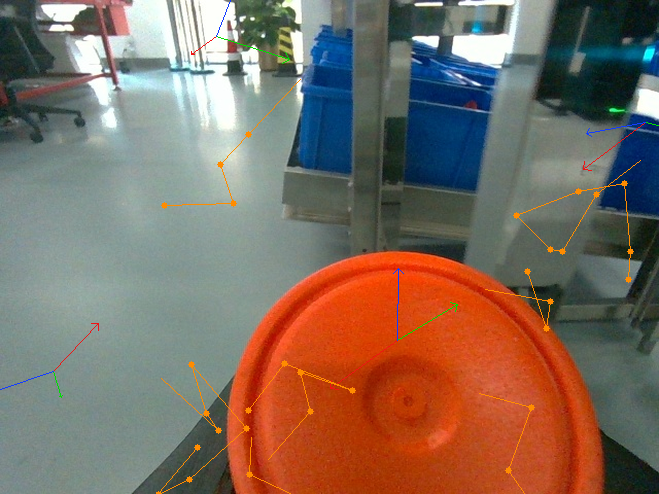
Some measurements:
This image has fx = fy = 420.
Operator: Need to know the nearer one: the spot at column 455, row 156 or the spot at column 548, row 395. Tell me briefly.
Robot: Should be the spot at column 548, row 395.
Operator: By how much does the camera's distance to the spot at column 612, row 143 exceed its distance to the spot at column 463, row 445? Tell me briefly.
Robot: About 8.4 centimeters.
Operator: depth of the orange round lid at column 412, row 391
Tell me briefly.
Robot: The orange round lid at column 412, row 391 sits about 6.3 centimeters away.
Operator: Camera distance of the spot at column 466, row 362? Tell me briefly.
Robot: Somewhere near 6.4 centimeters.
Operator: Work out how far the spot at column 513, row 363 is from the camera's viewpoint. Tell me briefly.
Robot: The spot at column 513, row 363 sits about 6.4 centimeters away.
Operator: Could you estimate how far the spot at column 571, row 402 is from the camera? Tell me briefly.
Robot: Looks like 6.3 centimeters.
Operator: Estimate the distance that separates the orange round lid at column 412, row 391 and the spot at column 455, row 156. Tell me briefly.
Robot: Roughly 83.0 centimeters.
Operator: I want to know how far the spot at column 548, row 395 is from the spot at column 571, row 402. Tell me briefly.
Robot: It's about 0.4 centimeters.
